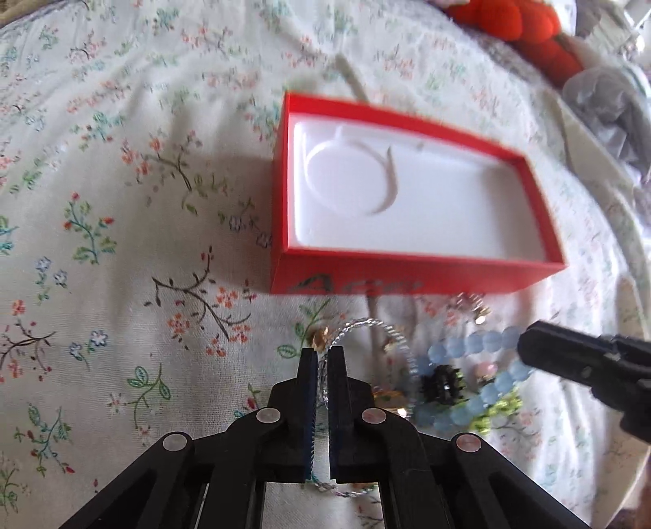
<question>Tell me the distance from the viewpoint to the point at (190, 341).
1) 31 mm
2) 64 mm
3) 130 mm</question>
<answer>3</answer>
<question>Tell me how far into the scene the point at (170, 351) sits, measured from the camera.
1) 126 mm
2) 41 mm
3) 24 mm
4) 72 mm</question>
<answer>1</answer>
<question>Estimate the camera's range to the point at (359, 271).
1) 473 mm
2) 129 mm
3) 247 mm
4) 67 mm</question>
<answer>2</answer>
<question>How far does the camera sit from the point at (103, 173)?
1) 80 mm
2) 142 mm
3) 252 mm</question>
<answer>2</answer>
<question>Please identify which of the point at (386, 84) and the point at (198, 291) is nearest the camera.
1) the point at (386, 84)
2) the point at (198, 291)</question>
<answer>2</answer>
<question>How far is the point at (247, 372) from where the picture was taken?
1) 136 mm
2) 217 mm</question>
<answer>1</answer>
